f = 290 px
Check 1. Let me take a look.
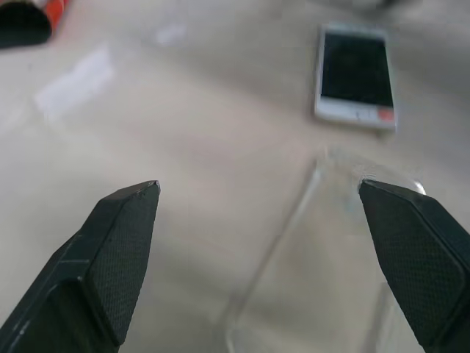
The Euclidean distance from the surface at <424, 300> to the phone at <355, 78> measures 0.18 m.
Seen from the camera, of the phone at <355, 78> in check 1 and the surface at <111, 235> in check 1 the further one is the phone at <355, 78> in check 1.
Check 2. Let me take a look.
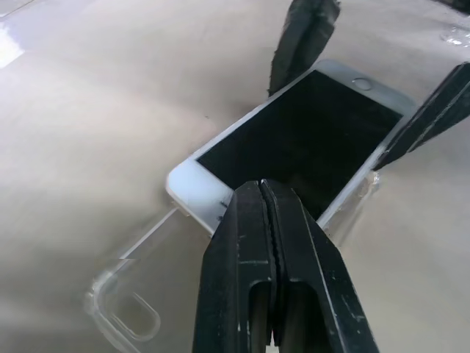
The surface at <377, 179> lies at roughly 0.14 m from the camera.
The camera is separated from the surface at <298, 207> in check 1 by 0.16 m.
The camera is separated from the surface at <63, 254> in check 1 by 0.06 m.
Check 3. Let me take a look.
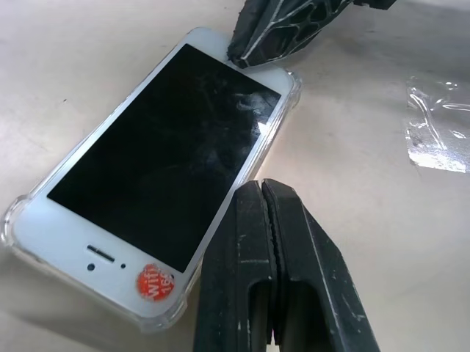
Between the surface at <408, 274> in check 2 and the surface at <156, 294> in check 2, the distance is 0.10 m.
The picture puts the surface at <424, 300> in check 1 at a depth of 0.07 m.
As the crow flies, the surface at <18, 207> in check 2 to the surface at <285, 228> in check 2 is 0.11 m.
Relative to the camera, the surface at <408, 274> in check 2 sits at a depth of 0.11 m.
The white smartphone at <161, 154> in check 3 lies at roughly 0.10 m from the camera.
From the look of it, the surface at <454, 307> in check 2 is 0.10 m from the camera.
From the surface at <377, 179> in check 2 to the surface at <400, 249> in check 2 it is 0.03 m.
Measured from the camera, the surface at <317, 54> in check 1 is 0.23 m away.
